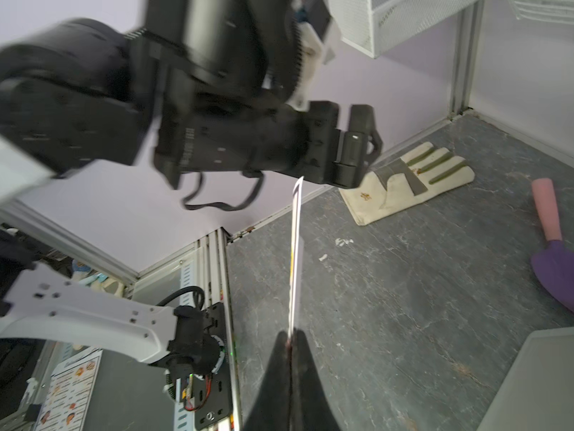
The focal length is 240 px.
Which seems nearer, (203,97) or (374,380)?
(203,97)

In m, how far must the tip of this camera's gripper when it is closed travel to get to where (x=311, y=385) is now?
0.030

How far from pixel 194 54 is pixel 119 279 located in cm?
74.6

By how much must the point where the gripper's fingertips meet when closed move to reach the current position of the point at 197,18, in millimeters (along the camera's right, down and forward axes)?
(-40, -129, 8)

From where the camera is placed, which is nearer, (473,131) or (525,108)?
(525,108)

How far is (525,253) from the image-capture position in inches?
15.08

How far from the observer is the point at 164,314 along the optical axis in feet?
1.193

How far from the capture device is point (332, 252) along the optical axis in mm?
516

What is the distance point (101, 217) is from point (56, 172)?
1.831 feet

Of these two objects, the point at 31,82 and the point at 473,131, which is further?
the point at 473,131

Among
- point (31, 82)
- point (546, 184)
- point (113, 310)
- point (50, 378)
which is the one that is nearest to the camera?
point (31, 82)

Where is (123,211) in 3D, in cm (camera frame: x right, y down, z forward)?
(-39.3, -1.0, 58.2)

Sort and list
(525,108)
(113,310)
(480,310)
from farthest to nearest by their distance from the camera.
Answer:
(525,108)
(480,310)
(113,310)

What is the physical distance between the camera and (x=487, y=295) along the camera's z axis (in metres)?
0.371

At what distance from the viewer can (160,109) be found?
0.434ft

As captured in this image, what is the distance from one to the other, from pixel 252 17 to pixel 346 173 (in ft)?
0.399

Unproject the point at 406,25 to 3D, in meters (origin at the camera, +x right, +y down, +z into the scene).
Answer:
(0.173, -0.256, 0.342)

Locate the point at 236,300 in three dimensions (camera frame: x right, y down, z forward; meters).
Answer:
(-0.112, 0.174, 0.539)

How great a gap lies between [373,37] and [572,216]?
1.366 ft

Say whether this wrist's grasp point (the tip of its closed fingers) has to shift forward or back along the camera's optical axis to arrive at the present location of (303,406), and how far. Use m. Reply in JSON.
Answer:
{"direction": "back", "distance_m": 0.035}

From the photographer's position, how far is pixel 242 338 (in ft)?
1.592

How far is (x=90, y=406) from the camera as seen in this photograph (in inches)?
20.60

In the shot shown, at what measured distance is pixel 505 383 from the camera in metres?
0.313

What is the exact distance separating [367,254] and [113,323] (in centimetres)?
42.3

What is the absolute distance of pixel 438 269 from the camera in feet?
1.372

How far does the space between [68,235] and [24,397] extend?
381mm

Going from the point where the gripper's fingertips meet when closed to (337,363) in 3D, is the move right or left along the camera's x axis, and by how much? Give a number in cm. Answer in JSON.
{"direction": "right", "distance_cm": 8.2}
